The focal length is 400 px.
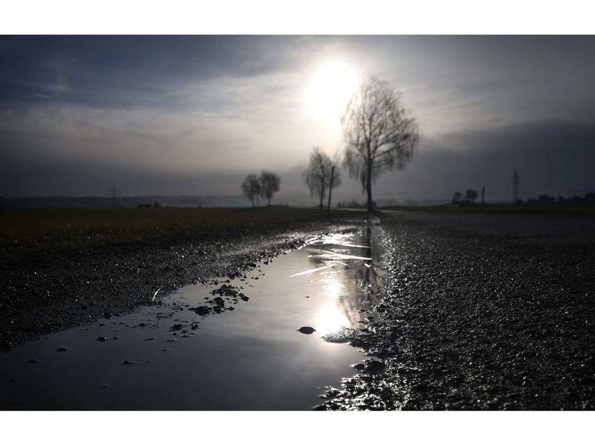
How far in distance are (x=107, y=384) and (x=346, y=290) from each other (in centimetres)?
453

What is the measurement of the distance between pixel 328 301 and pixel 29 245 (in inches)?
396

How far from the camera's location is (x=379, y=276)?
8.64 m

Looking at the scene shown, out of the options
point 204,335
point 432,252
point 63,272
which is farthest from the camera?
point 432,252

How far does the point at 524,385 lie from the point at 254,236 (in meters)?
16.3

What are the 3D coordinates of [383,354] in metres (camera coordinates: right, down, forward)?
(0.87, 1.33, 4.07)

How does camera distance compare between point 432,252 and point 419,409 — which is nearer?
point 419,409

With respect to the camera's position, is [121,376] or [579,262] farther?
[579,262]

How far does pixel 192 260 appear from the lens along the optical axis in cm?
1094

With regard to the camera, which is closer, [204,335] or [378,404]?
[378,404]

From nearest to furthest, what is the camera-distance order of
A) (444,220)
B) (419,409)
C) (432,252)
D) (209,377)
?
(419,409)
(209,377)
(432,252)
(444,220)

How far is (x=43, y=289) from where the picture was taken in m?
7.00

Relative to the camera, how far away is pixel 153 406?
3.16 meters

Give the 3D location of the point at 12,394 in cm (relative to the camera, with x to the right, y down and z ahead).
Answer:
(-237, 142, 338)

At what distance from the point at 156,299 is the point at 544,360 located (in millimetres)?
5441

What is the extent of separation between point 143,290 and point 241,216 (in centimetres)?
3505

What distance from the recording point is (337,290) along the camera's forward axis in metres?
7.37

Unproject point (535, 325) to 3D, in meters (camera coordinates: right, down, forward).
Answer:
(2.86, 1.23, 4.80)

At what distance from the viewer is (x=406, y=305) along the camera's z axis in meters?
5.98

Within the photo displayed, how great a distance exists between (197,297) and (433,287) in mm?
4154

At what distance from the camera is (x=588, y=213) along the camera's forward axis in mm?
39010

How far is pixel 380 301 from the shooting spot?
6.34 m

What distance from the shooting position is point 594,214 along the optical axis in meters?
36.8
